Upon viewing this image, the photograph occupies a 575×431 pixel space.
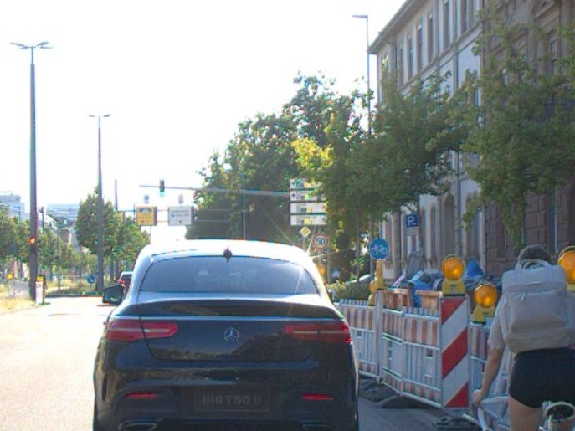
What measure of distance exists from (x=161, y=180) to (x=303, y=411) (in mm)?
57428

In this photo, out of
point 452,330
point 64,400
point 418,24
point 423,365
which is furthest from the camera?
point 418,24

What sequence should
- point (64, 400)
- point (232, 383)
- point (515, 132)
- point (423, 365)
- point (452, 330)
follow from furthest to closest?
point (515, 132) > point (64, 400) > point (423, 365) > point (452, 330) > point (232, 383)

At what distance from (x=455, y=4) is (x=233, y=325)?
41.7 metres

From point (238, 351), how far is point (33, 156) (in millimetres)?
59205

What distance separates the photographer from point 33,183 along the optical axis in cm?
6688

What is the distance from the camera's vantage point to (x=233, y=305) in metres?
9.21

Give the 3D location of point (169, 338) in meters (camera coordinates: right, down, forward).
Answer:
(-0.81, 0.81, 9.25)

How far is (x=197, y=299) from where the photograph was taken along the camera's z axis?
9.35m

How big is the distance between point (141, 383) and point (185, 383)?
323 millimetres

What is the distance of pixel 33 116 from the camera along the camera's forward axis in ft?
219

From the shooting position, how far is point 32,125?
66843 mm

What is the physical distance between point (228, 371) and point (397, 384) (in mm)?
7388

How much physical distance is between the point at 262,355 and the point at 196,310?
1.79 feet

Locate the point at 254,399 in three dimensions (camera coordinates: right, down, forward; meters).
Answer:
(-0.23, 1.21, 9.32)

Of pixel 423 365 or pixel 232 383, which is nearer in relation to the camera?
pixel 232 383

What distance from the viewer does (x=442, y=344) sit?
1262 cm

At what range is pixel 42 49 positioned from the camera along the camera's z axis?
67563mm

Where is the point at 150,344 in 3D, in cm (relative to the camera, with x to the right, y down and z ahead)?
(-94, 84, 924)

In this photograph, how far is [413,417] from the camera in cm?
1442

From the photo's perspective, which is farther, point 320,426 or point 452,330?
point 452,330

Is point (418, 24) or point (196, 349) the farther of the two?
point (418, 24)

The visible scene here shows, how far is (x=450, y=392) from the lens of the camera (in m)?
12.9
